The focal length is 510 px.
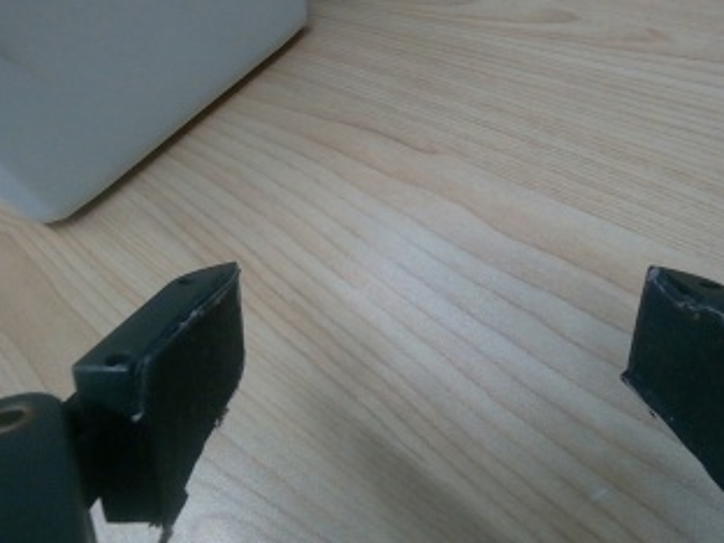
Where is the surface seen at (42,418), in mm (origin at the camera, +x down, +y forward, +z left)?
(17, 61, 37)

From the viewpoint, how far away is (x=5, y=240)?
0.670ft

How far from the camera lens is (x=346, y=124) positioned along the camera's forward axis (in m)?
0.199

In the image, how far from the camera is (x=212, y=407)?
8.5cm

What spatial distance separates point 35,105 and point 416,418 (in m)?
0.159

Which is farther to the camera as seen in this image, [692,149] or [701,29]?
[701,29]

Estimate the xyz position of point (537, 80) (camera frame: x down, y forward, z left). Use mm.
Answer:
(-73, 188, -67)

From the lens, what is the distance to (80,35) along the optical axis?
0.172 meters

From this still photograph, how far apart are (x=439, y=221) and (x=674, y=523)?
0.321 feet

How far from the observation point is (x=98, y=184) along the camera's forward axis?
19.9 centimetres

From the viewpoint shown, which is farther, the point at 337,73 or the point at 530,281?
the point at 337,73

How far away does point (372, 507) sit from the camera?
0.114 m

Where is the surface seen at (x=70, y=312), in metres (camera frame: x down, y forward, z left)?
(0.014, 0.173, 0.097)

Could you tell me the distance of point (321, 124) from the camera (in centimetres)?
20.2

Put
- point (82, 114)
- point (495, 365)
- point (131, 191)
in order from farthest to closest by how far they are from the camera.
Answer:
point (131, 191) > point (82, 114) > point (495, 365)

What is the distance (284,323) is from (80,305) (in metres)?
0.076

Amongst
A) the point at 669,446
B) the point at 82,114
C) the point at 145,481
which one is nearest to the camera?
the point at 145,481

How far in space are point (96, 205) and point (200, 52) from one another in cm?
7.4

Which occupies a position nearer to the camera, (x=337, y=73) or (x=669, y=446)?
(x=669, y=446)

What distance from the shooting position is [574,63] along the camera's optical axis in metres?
0.189

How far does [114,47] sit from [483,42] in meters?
0.143

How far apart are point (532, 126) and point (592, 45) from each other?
2.05 inches

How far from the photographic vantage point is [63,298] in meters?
0.178
